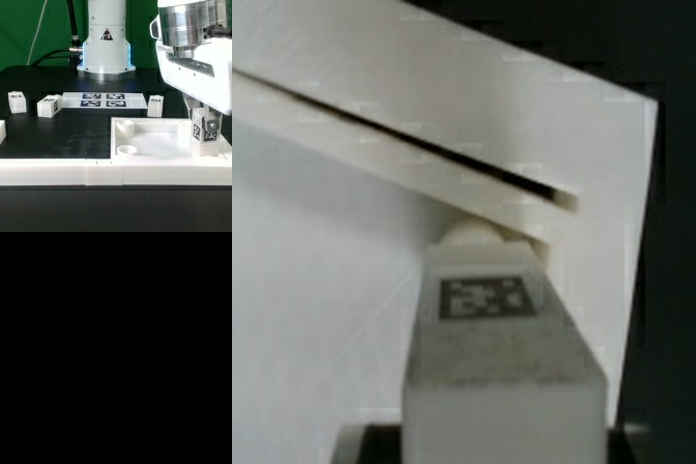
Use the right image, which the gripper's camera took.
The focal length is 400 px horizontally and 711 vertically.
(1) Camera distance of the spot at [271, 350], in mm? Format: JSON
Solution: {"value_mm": 146}
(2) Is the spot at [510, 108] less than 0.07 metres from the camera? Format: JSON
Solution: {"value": false}
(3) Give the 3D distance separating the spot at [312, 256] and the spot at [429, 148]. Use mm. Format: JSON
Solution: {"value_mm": 53}
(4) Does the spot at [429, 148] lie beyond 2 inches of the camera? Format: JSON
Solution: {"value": true}
